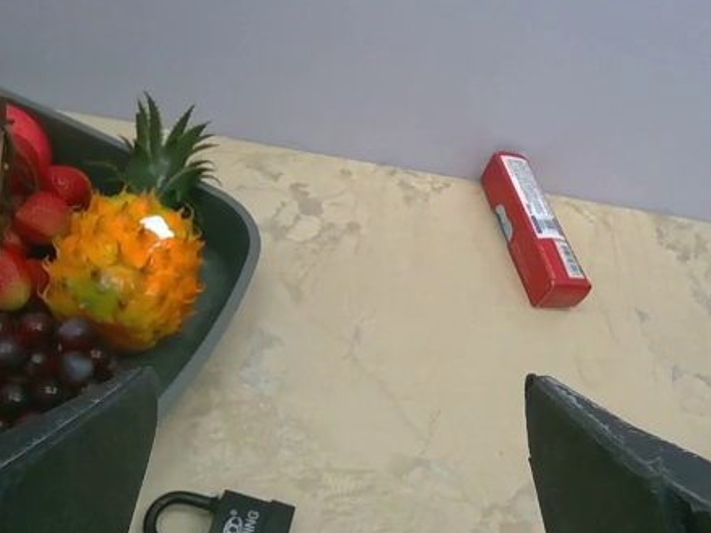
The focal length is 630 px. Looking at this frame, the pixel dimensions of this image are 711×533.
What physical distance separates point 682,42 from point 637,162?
0.513ft

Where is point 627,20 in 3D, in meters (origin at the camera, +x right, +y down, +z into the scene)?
(0.265, -0.239, 0.609)

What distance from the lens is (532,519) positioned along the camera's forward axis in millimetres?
473

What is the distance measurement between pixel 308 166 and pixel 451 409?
299mm

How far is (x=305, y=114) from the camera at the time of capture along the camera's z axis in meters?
0.653

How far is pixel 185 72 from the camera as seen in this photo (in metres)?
0.604

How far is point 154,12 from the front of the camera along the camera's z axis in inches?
21.98

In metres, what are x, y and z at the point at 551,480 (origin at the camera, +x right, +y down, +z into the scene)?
(0.040, 0.043, 0.125)

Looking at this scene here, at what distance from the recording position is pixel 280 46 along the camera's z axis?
59.5cm

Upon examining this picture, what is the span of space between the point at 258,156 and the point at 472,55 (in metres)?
0.236

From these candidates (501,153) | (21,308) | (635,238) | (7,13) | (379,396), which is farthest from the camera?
(635,238)

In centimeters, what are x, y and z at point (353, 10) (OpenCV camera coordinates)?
(-0.1, -23.1, 57.6)

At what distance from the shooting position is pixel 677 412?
1.941 feet

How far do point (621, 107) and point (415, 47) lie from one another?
0.249 metres

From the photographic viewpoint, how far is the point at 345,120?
26.12 inches

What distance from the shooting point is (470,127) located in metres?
0.686

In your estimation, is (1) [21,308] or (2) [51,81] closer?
(1) [21,308]

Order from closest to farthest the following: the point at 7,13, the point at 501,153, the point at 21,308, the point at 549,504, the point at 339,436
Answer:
the point at 549,504
the point at 21,308
the point at 339,436
the point at 7,13
the point at 501,153

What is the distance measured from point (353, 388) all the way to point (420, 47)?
0.332 meters

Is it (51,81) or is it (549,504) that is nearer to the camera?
(549,504)

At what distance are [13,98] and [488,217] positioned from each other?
1.541 ft

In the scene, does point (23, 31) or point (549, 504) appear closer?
point (549, 504)

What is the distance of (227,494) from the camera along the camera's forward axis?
39.7 cm
